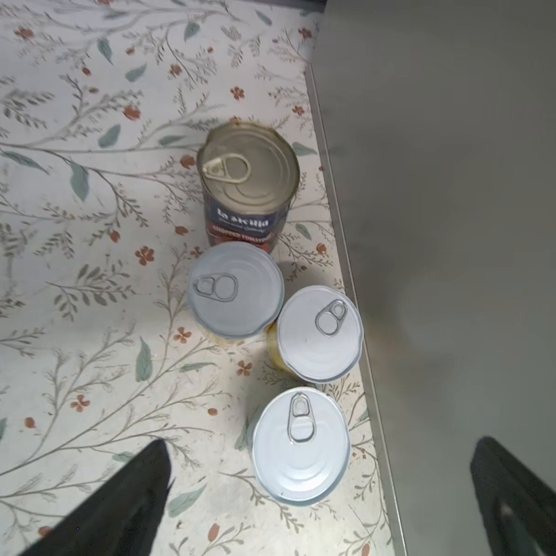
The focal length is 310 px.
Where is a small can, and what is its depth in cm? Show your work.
Location: (248, 163)
Edge pixels: (201, 179), (295, 192)
Size in pixels = √((295 - 201)² + (192 - 179)²) = 95 px
Physical size ≈ 6.7 cm
Depth = focal length × physical size / size in pixels = 310 × 6.7 / 95 = 21.9 cm
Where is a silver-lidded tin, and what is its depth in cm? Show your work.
Location: (235, 279)
Edge pixels: (219, 244), (252, 336)
Size in pixels = √((252 - 219)² + (336 - 244)²) = 98 px
Physical size ≈ 7.4 cm
Depth = focal length × physical size / size in pixels = 310 × 7.4 / 98 = 23.4 cm
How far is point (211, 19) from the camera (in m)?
0.392
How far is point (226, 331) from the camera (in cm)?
23.8
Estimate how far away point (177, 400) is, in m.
0.268
